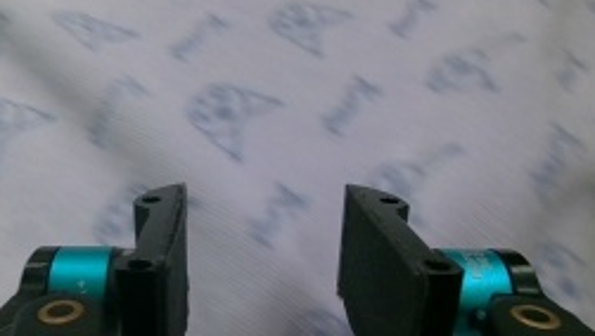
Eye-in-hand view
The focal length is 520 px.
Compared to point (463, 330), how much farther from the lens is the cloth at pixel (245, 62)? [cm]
10.2 centimetres

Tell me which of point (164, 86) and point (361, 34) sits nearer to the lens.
Point (164, 86)

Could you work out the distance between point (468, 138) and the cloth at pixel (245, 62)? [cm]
7.7 centimetres

